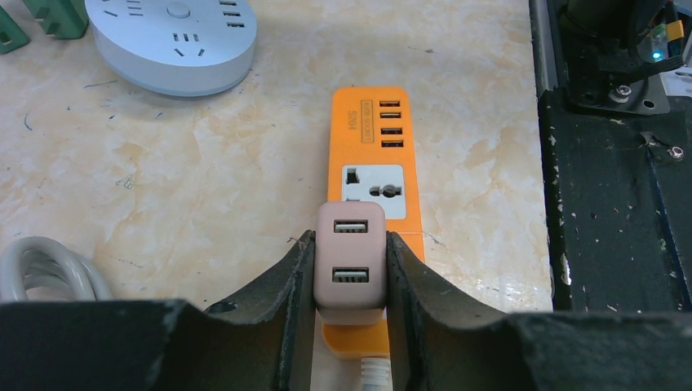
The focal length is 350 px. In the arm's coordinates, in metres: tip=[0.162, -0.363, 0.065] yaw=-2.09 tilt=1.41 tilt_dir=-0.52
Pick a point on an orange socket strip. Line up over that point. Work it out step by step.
Orange socket strip: pixel (370, 140)
Spot straight below the gripper: (351, 241)
Gap right in the image ≈ 0.010 m
Gap up in the image ≈ 0.073 m
Image right, in the arm's axes = (cos(yaw), sin(yaw)) = (cos(-2.09), sin(-2.09)) = (-0.496, -0.868)
Image up, in the arm's axes = (-sin(yaw), cos(yaw)) = (0.868, -0.496)
Move = gap right × image right + gap up × image up = 0.010 × (-0.496, -0.868) + 0.073 × (0.868, -0.496) = (0.058, -0.045) m
New position = tip + move = (0.162, -0.363) + (0.058, -0.045) = (0.220, -0.408) m
Distance to move = √(0.058² + (-0.045)²) = 0.073 m
Lined up before the move (within 0.02 m)? 0.073 ≥ 0.02, so no
